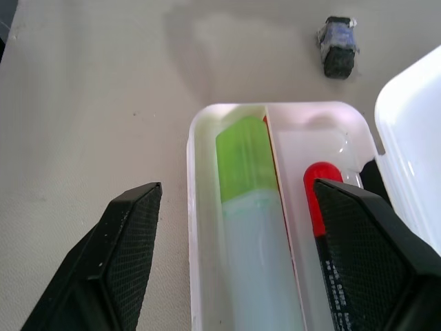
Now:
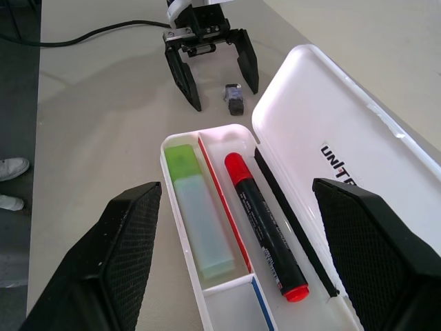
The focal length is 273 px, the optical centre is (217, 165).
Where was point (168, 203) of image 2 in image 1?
[188, 229]
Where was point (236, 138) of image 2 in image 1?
[331, 126]
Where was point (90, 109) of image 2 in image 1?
[96, 26]
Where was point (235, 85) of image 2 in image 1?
[346, 21]
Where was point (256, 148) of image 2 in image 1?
[373, 161]
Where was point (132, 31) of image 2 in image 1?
out of view
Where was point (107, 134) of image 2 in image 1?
[113, 75]
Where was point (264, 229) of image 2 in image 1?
out of view
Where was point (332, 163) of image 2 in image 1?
out of view
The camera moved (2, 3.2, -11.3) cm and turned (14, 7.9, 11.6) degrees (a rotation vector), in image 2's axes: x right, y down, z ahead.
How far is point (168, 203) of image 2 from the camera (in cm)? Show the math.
Same point in image 1: (188, 229)
Lens distortion: small
Corrected for the turn = (188, 229) rotated by (-14, -7.9, -11.6) degrees = (167, 317)
Shift in y = 317 - 203 = 114 px
Pixels from centre = 317 - 165 = 152 px
Depth = (focal length × move down - pixels from centre × move ahead) / shift = (273 × 3.2 - 152 × (-11.3)) / 114 = (873.6 - (-1717.6)) / 114 = 2591.2 / 114 = 22.7 cm
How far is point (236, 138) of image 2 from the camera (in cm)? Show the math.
Same point in image 1: (331, 126)
Lens distortion: small
Corrected for the turn = (331, 126) rotated by (-14, -7.9, -11.6) degrees = (285, 176)
Shift in x = 285 - 236 = 49 px
Pixels from centre = 285 - 217 = 68 px
Depth = (focal length × move right - pixels from centre × move ahead) / shift = (273 × 2 - 68 × (-11.3)) / 49 = (546 - (-768.4)) / 49 = 1314.4 / 49 = 26.8 cm
